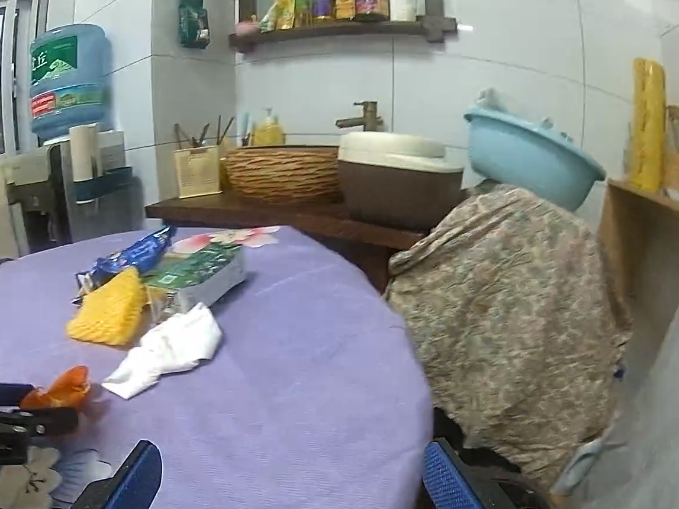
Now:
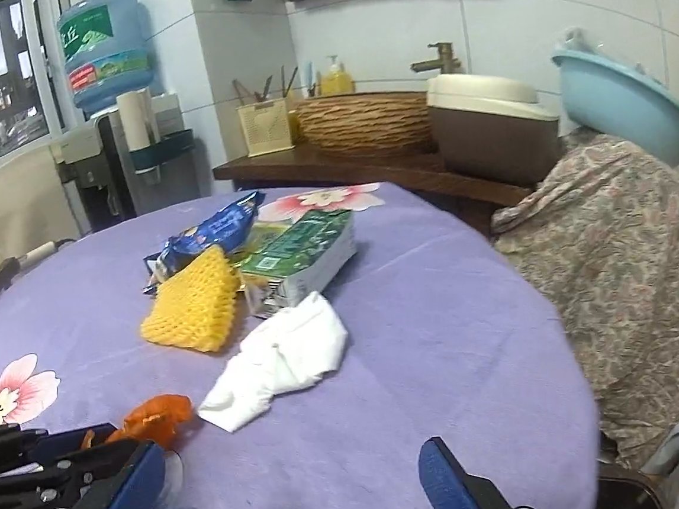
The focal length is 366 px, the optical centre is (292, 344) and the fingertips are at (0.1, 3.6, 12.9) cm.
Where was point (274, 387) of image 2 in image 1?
[160, 368]
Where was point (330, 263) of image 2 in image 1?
[218, 284]
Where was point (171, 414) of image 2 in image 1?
[81, 382]
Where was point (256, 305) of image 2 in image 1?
[157, 314]
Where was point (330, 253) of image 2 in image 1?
[218, 276]
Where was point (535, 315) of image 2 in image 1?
[378, 323]
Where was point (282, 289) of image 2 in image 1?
[176, 300]
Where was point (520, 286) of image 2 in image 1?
[372, 303]
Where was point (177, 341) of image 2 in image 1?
[93, 337]
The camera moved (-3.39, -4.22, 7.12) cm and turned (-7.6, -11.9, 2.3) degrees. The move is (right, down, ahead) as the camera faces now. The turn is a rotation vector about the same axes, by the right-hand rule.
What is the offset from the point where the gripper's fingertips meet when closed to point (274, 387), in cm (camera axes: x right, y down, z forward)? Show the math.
Match in image 1: (160, 368)
Lens distortion: small
With the camera's turn undone = (160, 368) rotated by (7.6, 11.9, -2.3) degrees = (241, 323)
Parallax in y = 323 − 387 = -64 px
Pixels from centre = 323 − 344 = -21 px
Depth = (focal length × move down − pixels from centre × move ahead) ÷ parallax = (366 × (-4.22) − (-21) × 7.12) ÷ (-64) = (-1544.52 − (-149.52)) ÷ (-64) = -1395 ÷ (-64) = 21.8 cm
Right of the camera = (x − centre x) × depth ÷ focal length = (274 − 292) × 21.8 ÷ 366 = -1.1 cm
Down from the camera = (y − centre y) × depth ÷ focal length = (387 − 344) × 21.8 ÷ 366 = 2.6 cm
Offset = (right, down, depth) − fingertips = (-1.1, 2.6, 21.8) − (0.1, 3.6, 12.9) = (-1.2, -1.0, 8.9) cm
Between the fingers? no
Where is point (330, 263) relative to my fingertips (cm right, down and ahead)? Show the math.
Match in image 1: (218, 284)
Lens distortion: too large to triangulate
Estimated depth ≈ 29.0 cm
Right of the camera = (x − centre x) × depth ÷ focal length = (330 − 292) × 29.0 ÷ 366 = 3.0 cm
Down from the camera = (y − centre y) × depth ÷ focal length = (263 − 344) × 29.0 ÷ 366 = -6.4 cm
Offset = (right, down, depth) − fingertips = (3.0, -6.4, 29.0) − (0.1, 3.6, 12.9) = (2.9, -10.0, 16.1) cm
Between the fingers? no
